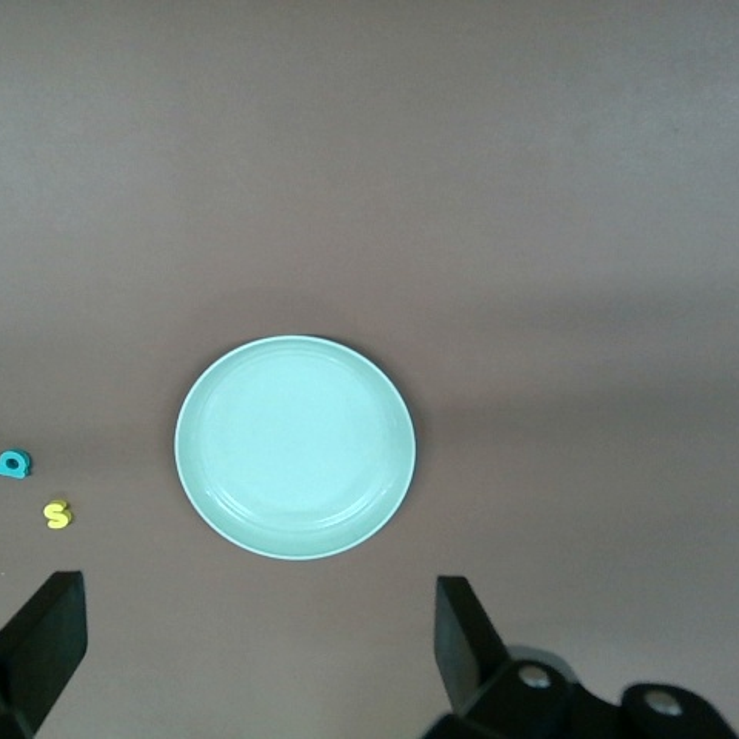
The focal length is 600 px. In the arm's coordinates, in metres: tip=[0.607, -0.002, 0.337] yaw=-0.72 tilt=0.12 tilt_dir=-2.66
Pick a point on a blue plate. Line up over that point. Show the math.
Blue plate: pixel (296, 431)
Spot straight below the gripper: (305, 351)
Offset right in the picture ≈ -0.010 m
Offset up in the picture ≈ -0.072 m
Picture right, in the arm's axes = (cos(yaw), sin(yaw)) = (cos(-0.72), sin(-0.72)) = (0.752, -0.659)
Picture up, in the arm's axes = (-sin(yaw), cos(yaw)) = (0.659, 0.752)
Move = offset right × picture right + offset up × picture up = -0.010 × (0.752, -0.659) + (-0.072) × (0.659, 0.752) = (-0.055, -0.048) m
Goal = tip + move = (0.607, -0.002) + (-0.055, -0.048) = (0.552, -0.050) m
Distance to move = √((-0.055)² + (-0.048)²) = 0.073 m
Lined up before the move (within 0.02 m)? 0.073 ≥ 0.02, so no
